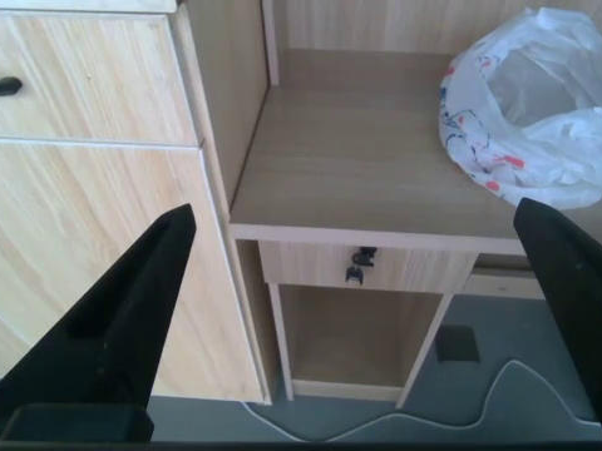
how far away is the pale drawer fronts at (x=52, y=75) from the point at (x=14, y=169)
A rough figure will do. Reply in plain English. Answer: My estimate is 148 mm.
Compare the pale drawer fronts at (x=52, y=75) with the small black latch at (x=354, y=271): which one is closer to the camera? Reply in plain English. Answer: the pale drawer fronts
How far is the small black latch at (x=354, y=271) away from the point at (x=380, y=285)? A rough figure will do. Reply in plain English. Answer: Estimated: 62 mm.
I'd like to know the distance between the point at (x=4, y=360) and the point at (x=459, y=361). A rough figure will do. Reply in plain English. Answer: The distance is about 1046 mm.
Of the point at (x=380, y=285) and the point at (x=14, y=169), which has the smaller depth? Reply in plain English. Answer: Closer: the point at (x=14, y=169)
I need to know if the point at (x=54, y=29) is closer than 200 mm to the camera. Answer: no
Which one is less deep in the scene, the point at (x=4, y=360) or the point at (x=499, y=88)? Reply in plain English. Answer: The point at (x=499, y=88), by the look of it.
